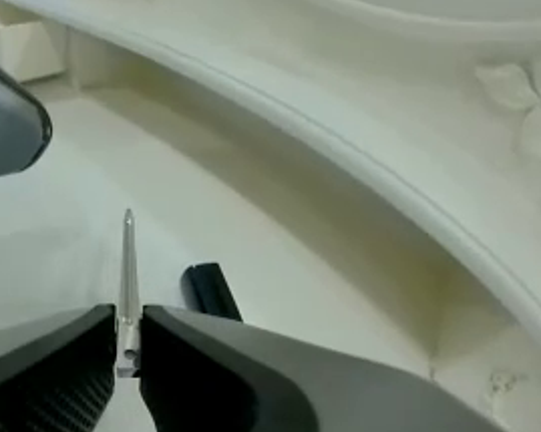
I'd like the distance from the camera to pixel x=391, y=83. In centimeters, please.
around 23.2 cm
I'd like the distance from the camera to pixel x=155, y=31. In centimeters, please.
around 18.7 cm
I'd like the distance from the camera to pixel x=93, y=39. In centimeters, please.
around 22.6 cm
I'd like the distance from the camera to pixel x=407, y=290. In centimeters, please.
around 24.3 cm
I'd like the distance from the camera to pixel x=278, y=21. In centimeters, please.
around 23.7 cm
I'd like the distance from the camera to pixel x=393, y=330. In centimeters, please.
around 21.6 cm
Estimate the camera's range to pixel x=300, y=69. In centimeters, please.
around 23.5 cm
